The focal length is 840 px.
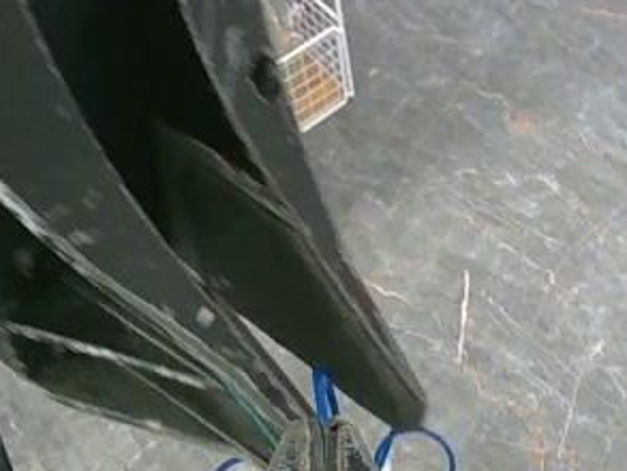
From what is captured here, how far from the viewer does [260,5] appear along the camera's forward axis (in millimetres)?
164

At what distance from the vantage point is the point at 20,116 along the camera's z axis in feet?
0.433

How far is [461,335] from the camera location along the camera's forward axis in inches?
21.77

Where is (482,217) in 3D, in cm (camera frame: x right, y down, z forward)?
(12.1, -1.2, 60.2)

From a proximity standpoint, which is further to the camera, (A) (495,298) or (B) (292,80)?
(B) (292,80)

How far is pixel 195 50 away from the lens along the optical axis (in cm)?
15.6

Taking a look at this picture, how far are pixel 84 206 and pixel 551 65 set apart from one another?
0.588 metres

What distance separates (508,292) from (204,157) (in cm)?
42.6

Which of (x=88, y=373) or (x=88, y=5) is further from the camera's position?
(x=88, y=373)

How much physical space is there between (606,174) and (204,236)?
1.580 ft

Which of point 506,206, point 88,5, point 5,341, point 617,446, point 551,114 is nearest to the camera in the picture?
point 88,5

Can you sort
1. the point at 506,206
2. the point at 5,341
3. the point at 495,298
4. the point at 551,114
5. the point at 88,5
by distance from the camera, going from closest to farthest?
the point at 88,5, the point at 5,341, the point at 495,298, the point at 506,206, the point at 551,114

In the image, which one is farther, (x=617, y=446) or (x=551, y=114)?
(x=551, y=114)

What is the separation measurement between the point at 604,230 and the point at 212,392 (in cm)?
47.2

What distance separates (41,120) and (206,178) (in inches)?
1.82

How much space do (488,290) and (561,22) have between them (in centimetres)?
25.6

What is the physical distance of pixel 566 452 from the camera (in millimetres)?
499

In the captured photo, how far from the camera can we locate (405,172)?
0.633 metres

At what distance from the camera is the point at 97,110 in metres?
0.170

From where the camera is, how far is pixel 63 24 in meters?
0.155

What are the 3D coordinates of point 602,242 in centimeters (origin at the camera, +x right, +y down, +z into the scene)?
(20.0, 0.6, 57.6)

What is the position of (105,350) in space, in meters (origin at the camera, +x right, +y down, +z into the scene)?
(-0.042, 0.023, 0.170)

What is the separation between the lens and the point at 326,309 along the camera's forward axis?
17.3cm
